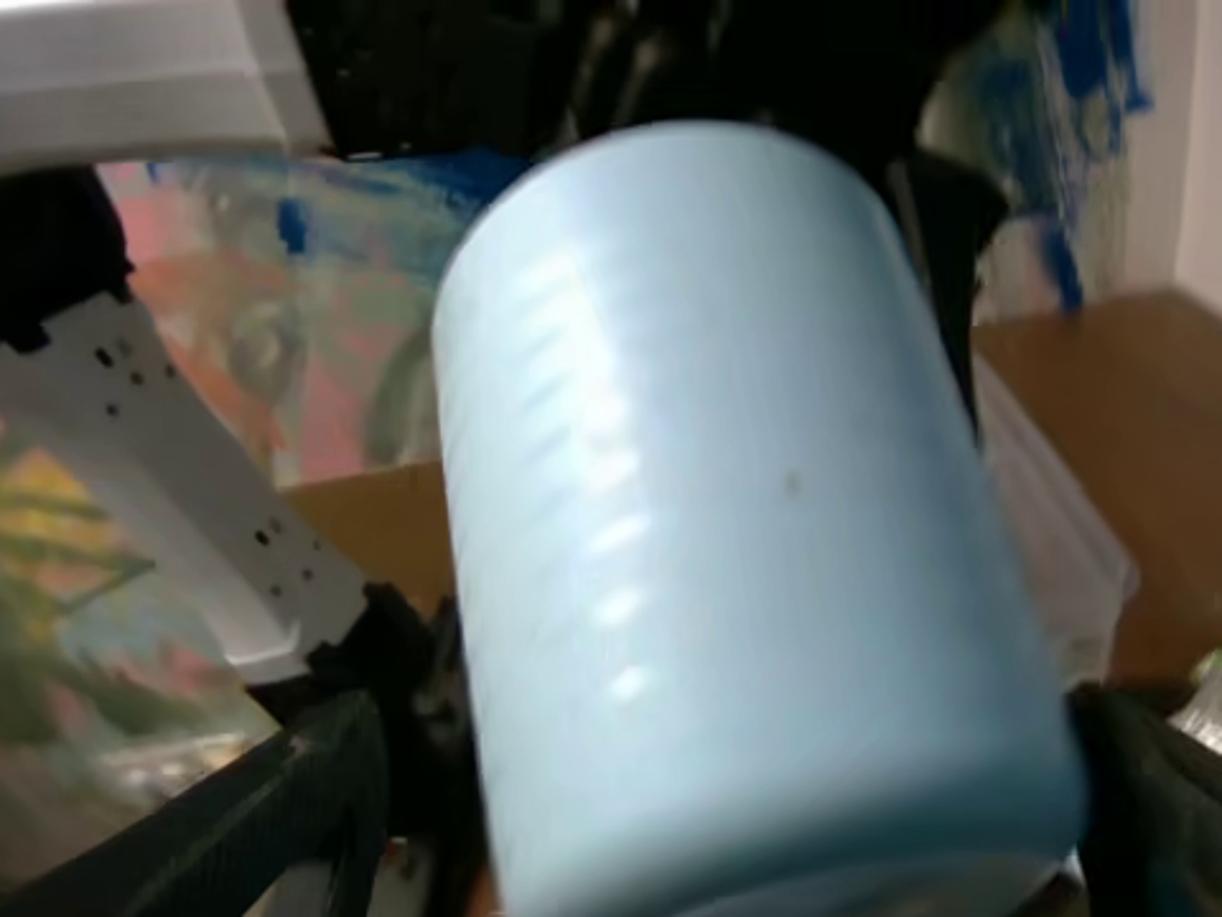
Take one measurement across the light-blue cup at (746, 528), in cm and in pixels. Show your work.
True size ~ 6.1 cm
Edges: (453, 564), (997, 499)
Size in the image = sqrt((997 - 453)**2 + (564 - 499)**2) = 548 px
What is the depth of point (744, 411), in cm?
8.2
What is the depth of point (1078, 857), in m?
0.084
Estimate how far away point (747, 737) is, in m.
0.068
